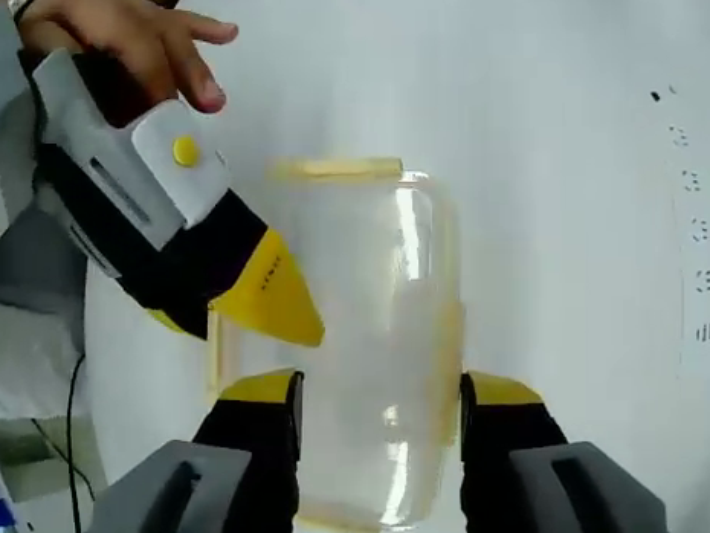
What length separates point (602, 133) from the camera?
0.175 metres

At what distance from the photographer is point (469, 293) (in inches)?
7.46

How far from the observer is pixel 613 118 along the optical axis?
173mm

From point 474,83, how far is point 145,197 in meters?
0.230

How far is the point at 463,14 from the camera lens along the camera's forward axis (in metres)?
0.210

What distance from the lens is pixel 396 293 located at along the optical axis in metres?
0.200

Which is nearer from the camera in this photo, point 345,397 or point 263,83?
point 345,397

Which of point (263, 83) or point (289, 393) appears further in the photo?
point (263, 83)

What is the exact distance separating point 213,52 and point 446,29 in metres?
0.244

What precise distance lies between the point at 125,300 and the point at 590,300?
1.251 feet

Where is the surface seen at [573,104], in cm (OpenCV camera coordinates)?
(16.7, -12.0, 18.3)

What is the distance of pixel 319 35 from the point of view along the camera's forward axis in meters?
0.239

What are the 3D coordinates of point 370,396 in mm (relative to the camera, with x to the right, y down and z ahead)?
(9, 84, 196)

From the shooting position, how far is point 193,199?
6.2 cm

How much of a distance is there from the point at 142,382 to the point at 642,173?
456 millimetres

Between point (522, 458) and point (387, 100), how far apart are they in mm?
231

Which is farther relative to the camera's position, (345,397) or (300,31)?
(300,31)

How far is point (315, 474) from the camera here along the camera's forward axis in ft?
0.647

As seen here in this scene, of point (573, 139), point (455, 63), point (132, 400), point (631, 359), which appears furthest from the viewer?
point (132, 400)

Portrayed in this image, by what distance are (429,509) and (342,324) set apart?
150mm

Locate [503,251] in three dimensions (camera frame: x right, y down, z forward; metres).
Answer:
(0.092, -0.008, 0.187)

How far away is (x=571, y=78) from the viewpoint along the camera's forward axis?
18.4 cm

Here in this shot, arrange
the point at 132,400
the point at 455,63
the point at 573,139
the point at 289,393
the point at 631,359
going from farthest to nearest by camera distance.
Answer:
1. the point at 132,400
2. the point at 455,63
3. the point at 573,139
4. the point at 631,359
5. the point at 289,393
